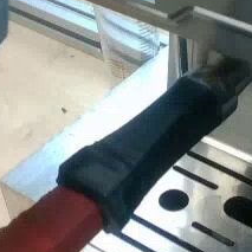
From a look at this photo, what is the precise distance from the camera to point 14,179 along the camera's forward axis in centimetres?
47.7

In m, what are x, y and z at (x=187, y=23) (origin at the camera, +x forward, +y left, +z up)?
(0.272, -0.023, 0.039)

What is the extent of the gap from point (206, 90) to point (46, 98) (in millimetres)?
330

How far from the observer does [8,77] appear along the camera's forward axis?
25.37 inches

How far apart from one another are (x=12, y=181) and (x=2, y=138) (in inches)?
4.50

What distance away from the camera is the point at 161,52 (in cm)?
56.2

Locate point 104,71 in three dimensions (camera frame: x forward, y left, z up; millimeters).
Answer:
(638, 18, 48)

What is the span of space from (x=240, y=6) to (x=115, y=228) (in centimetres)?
9.2

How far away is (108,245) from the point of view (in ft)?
1.38

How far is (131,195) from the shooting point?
0.27 meters

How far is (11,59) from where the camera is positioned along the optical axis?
0.66 m

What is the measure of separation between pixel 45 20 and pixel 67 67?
0.06 m

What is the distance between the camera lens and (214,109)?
0.992ft

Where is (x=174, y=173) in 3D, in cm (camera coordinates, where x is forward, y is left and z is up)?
(45.8, -3.1, -3.0)

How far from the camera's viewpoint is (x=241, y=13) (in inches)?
9.91

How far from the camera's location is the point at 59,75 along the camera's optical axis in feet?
2.10

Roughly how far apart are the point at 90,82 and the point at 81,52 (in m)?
0.04
